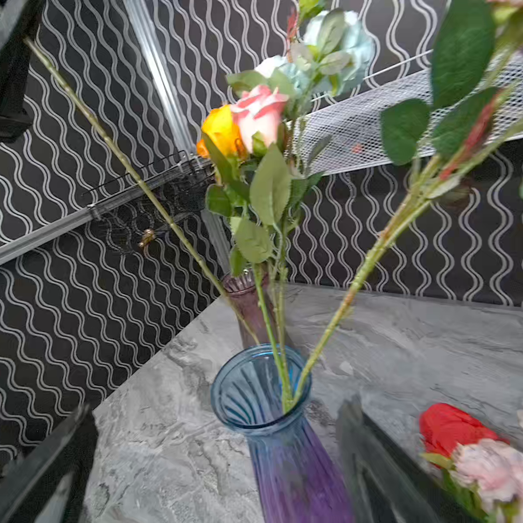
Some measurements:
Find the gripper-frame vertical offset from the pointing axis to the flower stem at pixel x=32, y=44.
Up by 4.6 inches

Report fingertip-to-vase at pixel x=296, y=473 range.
9.8 inches

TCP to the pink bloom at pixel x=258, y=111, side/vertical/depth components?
Right by 1.3 inches / up by 3.1 inches / forward by 8.8 inches

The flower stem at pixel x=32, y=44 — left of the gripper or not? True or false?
True

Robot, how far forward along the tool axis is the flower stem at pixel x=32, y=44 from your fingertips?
6.1 inches

